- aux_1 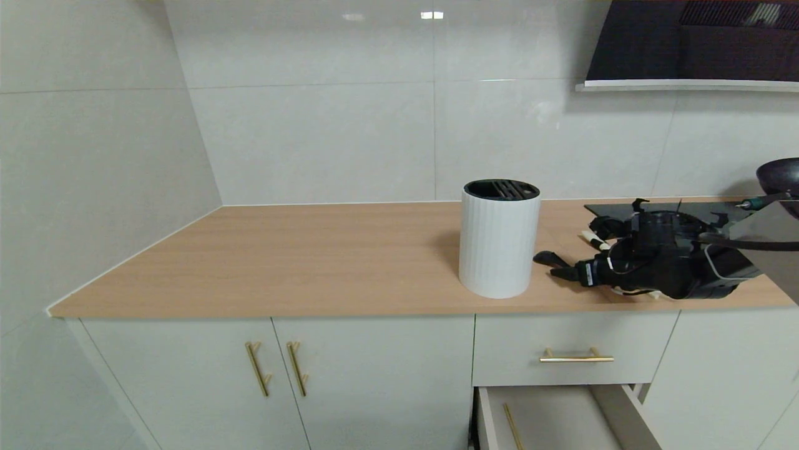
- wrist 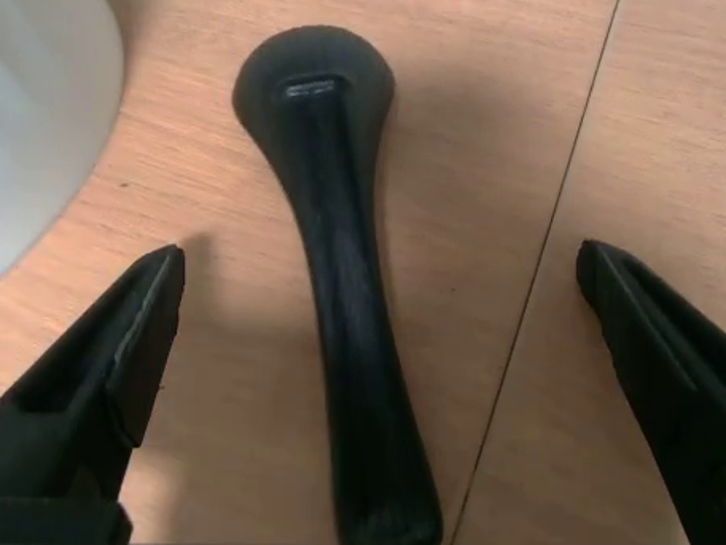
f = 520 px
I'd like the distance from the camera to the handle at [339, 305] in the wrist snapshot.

12.1 centimeters

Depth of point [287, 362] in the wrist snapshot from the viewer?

12.7 centimeters

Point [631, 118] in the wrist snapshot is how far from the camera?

14.9 centimeters

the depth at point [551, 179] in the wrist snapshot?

14.2 centimeters

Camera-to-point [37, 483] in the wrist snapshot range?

6.1 centimeters

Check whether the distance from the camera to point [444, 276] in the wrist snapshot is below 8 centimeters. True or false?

false

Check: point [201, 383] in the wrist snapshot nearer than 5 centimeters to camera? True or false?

false

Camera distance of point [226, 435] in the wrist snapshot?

12.1 centimeters

